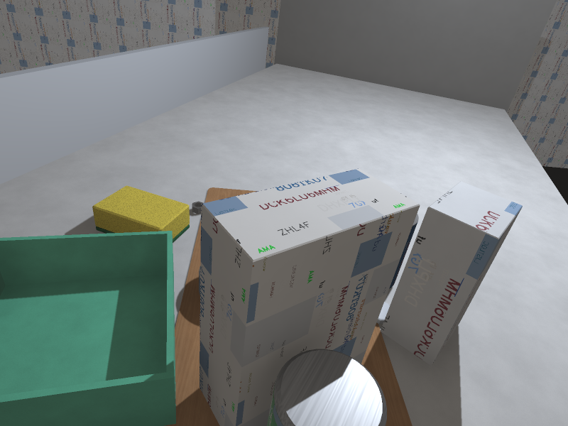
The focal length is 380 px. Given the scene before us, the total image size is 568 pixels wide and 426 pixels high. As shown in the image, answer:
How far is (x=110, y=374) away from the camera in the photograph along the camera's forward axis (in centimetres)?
34.9

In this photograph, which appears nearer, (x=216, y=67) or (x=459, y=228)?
(x=459, y=228)

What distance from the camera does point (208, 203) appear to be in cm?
24.6

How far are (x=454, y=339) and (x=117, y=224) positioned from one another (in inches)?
17.75

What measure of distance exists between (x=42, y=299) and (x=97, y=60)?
0.58 m

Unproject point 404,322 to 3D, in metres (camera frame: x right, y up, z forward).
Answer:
(0.131, -0.119, 0.409)

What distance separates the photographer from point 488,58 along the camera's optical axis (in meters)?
1.42

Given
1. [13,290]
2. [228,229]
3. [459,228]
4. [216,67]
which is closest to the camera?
[228,229]

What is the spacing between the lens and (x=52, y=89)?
2.331 ft

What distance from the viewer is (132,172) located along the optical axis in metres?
0.68

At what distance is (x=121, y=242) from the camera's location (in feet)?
1.40

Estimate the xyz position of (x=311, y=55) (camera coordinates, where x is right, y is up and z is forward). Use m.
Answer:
(0.117, 0.675, 1.617)

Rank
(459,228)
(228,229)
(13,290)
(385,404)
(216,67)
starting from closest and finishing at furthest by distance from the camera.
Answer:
(228,229) → (385,404) → (459,228) → (13,290) → (216,67)

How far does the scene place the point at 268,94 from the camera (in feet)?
4.05

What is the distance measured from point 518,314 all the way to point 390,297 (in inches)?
6.75

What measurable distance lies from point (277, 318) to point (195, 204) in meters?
0.39

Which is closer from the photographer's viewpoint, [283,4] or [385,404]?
[385,404]

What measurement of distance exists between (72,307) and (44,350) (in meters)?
0.06

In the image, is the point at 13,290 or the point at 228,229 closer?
the point at 228,229

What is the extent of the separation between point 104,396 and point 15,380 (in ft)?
0.38

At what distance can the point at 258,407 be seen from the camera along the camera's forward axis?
0.30 meters

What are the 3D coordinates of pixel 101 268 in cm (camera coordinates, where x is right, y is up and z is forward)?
(-21.4, -6.5, 44.0)

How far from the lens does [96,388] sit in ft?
0.90
